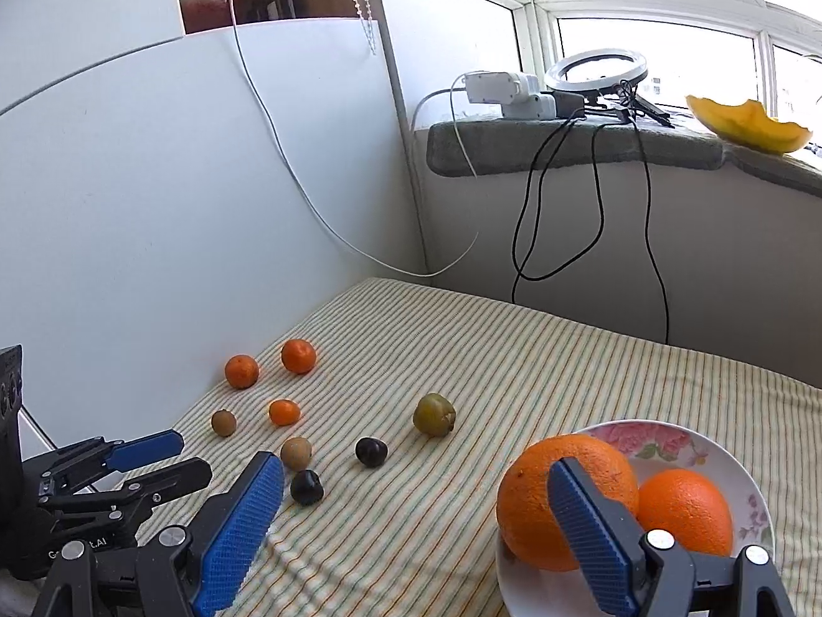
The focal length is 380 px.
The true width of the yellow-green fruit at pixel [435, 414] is 3 cm.
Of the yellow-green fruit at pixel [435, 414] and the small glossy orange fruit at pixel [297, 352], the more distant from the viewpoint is the small glossy orange fruit.
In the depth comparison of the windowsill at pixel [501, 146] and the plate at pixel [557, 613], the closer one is the plate.
